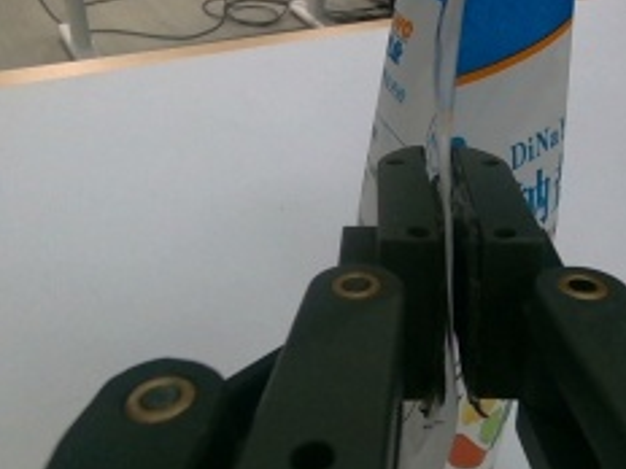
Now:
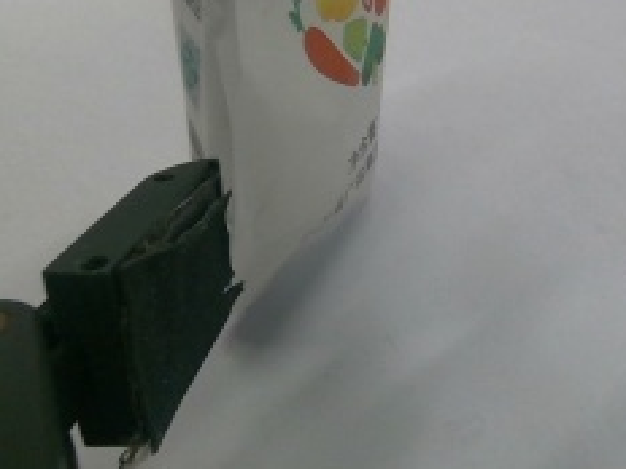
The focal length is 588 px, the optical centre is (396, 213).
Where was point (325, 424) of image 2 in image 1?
out of view
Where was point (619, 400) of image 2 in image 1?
out of view
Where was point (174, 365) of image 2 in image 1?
on the gripper
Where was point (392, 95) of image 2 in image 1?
hidden
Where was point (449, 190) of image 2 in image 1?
out of view
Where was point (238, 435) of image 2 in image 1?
out of view
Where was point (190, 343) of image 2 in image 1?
on the gripper
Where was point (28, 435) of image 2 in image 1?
on the gripper
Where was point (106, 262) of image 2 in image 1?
on the gripper
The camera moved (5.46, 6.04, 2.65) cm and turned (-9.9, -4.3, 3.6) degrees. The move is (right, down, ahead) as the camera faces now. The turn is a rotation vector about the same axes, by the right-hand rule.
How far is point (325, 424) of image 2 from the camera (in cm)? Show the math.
Same point in image 1: out of view, so can't triangulate
Depth ≈ 12.4 cm
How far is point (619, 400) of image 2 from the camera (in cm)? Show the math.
Same point in image 1: out of view, so can't triangulate
Depth ≈ 13.3 cm
